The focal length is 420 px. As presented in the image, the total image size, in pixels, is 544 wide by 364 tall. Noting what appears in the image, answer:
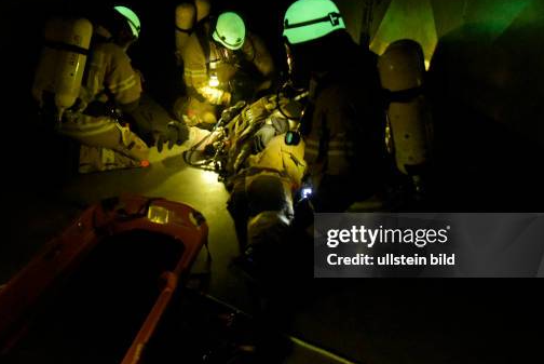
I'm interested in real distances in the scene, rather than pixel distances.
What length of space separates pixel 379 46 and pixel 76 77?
151 inches

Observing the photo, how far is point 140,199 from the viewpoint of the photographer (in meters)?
3.54

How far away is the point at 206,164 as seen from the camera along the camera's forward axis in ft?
17.3

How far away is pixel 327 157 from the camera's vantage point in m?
3.27

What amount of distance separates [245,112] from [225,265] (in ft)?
6.39

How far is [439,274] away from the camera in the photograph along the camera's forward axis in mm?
3673

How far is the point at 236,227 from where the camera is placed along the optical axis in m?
4.18

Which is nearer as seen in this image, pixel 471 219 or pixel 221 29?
pixel 471 219

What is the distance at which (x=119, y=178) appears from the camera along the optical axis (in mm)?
4934

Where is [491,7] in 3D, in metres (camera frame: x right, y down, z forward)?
(1.85, -1.48, 3.62)

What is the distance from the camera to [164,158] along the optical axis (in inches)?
214

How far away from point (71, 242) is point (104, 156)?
2076 millimetres

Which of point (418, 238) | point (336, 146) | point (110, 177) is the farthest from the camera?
point (110, 177)

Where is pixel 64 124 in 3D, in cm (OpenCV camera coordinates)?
(-240, -66, 477)

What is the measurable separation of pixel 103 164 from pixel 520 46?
14.5ft

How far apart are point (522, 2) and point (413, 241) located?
6.82ft

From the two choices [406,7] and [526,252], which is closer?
[526,252]

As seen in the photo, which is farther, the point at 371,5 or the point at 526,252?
the point at 371,5

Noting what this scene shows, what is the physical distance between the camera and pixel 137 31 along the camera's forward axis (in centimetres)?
505

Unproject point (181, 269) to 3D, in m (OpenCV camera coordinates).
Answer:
(-0.58, 0.56, 2.70)

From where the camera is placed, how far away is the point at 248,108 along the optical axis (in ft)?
16.0

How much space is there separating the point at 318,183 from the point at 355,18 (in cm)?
381

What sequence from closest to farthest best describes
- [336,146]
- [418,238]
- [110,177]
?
[336,146], [418,238], [110,177]
